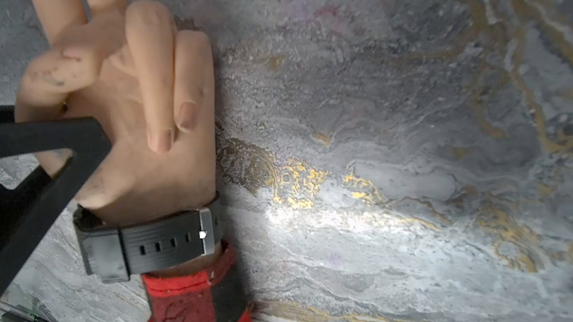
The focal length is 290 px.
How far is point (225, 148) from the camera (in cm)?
16.3
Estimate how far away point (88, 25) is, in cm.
12.7
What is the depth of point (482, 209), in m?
0.116
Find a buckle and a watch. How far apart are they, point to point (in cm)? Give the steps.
Buckle: at (207, 234), depth ≈ 15.5 cm
Watch: at (155, 242), depth ≈ 14.7 cm
Offset in the image plane ≈ 2.5 cm
Depth offset = 15.5 − 14.7 = 0.8 cm
Distance = √(offset in the image plane² + depth offset²) = √(2.5² + 0.8²) = 2.6 cm
